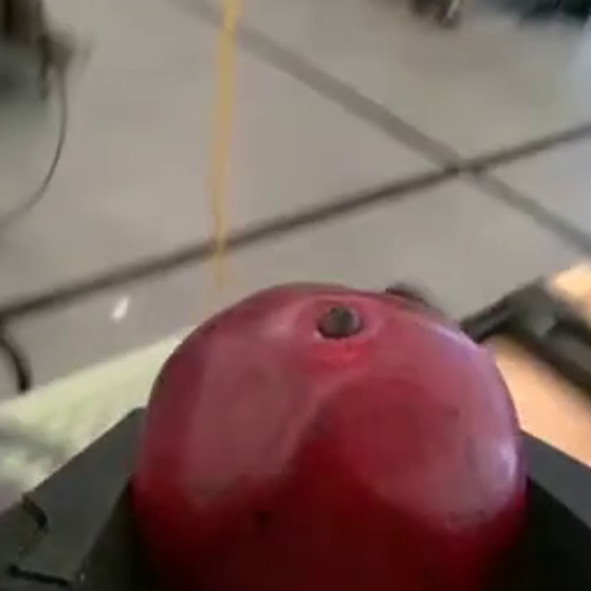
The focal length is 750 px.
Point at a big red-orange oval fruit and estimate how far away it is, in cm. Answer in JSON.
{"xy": [326, 490], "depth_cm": 7.3}
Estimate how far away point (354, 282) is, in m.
2.18
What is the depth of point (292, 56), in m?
3.50
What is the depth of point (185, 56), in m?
3.33
